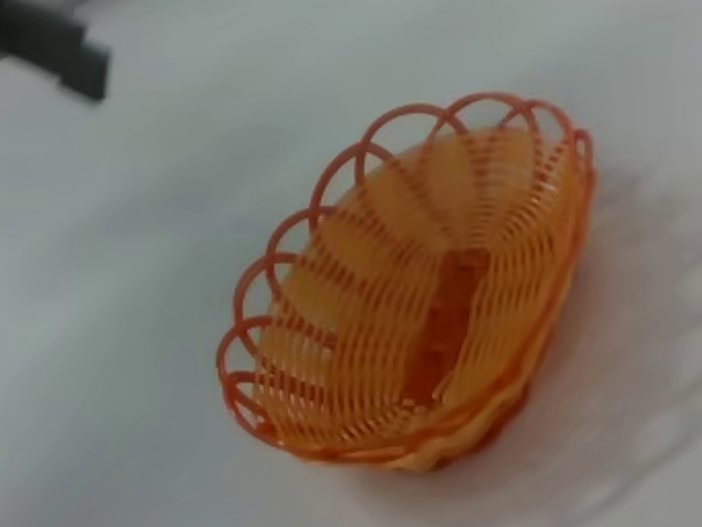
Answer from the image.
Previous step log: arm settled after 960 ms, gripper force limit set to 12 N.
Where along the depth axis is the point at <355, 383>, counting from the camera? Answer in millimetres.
I'd estimate 452 mm.
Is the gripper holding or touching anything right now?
No, the dark gripper part visible at the top left isn't touching anything in view.
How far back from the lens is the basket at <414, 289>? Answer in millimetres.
Close to 481 mm.
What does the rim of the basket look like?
It has a row of overlapping looped arches in a reddish-orange colour.
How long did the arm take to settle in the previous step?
960 ms
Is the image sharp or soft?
Soft and a bit blurry
